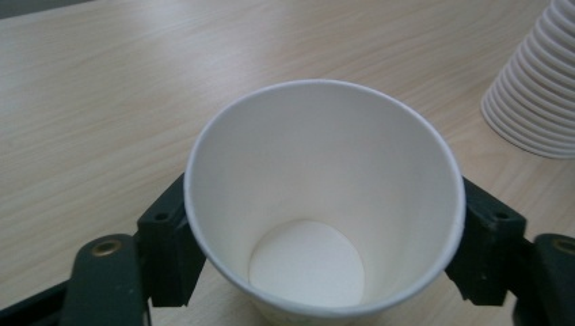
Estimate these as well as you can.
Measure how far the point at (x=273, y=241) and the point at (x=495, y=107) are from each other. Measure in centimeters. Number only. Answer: 18.0
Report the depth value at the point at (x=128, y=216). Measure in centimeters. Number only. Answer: 15.5
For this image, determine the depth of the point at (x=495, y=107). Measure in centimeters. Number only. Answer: 20.1
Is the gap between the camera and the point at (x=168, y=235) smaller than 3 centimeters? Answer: no
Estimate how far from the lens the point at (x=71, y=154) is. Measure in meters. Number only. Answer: 0.179
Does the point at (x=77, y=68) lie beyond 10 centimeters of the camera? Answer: yes
